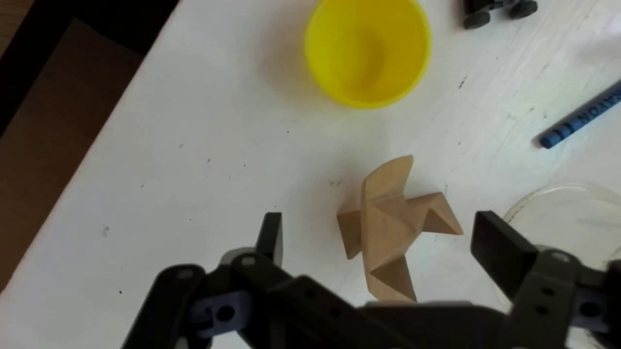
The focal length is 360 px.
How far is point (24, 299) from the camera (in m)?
0.205
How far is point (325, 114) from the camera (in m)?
0.196
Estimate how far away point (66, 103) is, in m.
1.047
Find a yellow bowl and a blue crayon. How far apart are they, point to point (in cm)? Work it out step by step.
Yellow bowl: pixel (367, 49), depth ≈ 19.0 cm
Blue crayon: pixel (561, 131), depth ≈ 19.5 cm
Difference in the image plane ≈ 11.5 cm
Depth difference = 19.5 - 19.0 = 0.5 cm
Total distance = sqrt(difference in the image plane^2 + depth difference^2) = sqrt(11.5^2 + 0.5^2) = 11.5 cm
